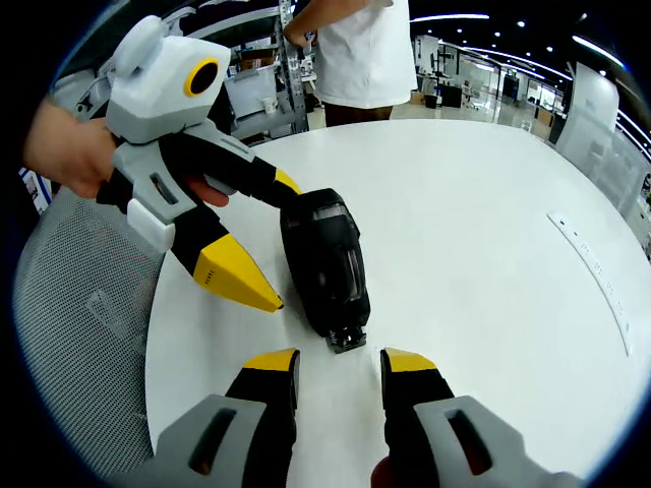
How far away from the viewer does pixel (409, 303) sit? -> 17.1 cm
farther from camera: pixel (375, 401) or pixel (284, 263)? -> pixel (284, 263)
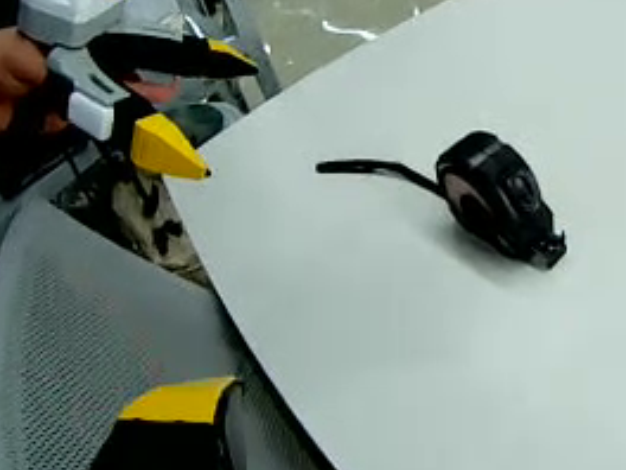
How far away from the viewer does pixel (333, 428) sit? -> 33.8 cm
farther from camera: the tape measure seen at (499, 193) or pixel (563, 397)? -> the tape measure seen at (499, 193)
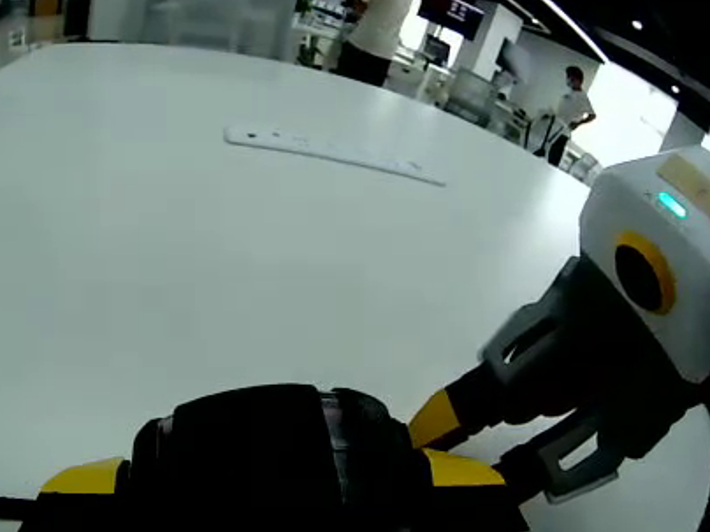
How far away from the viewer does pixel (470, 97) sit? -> 388.9 cm
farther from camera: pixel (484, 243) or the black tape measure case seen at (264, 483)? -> pixel (484, 243)
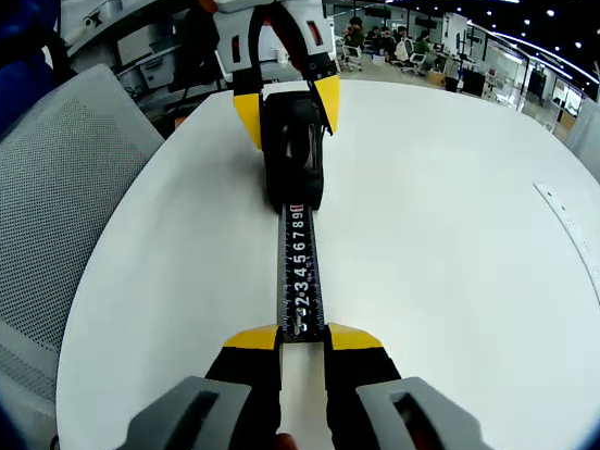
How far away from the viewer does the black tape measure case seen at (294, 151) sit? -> 16.3 cm
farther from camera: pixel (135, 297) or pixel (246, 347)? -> pixel (135, 297)
